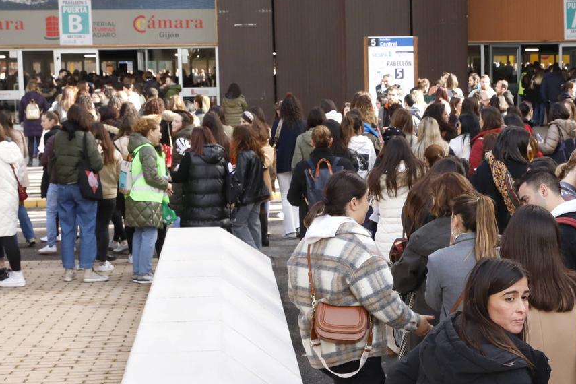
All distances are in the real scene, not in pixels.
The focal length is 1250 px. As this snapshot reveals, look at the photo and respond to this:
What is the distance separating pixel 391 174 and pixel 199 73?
83.6 ft

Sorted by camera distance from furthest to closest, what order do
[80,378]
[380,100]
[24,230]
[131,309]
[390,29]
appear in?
1. [390,29]
2. [380,100]
3. [24,230]
4. [131,309]
5. [80,378]

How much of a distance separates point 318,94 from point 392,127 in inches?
738

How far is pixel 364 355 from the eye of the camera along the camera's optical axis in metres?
6.51

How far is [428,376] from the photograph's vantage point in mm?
4175

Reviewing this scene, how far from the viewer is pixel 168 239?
42.2ft

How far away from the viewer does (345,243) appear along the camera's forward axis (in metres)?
6.36

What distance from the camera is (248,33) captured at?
33.2 meters

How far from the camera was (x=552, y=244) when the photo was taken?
480 cm

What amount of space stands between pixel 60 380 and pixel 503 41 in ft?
96.1

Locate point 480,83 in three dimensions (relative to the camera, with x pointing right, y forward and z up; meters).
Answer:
(3.56, 23.06, 2.03)

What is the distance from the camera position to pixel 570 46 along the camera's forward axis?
3718 cm

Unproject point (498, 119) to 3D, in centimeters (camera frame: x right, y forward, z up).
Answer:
(210, 1237, 73)

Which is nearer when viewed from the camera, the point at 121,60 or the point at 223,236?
the point at 223,236

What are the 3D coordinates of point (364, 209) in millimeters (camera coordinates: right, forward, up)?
(407, 6620, -94)

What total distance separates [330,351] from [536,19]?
31.4 m

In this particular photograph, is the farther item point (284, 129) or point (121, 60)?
point (121, 60)

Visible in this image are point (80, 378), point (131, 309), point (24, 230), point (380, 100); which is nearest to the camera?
point (80, 378)

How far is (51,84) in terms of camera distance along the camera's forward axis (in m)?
32.5

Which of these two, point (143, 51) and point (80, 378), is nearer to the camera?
point (80, 378)

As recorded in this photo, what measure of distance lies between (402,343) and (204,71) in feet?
95.4

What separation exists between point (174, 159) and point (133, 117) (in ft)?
2.55

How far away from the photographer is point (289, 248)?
51.7ft
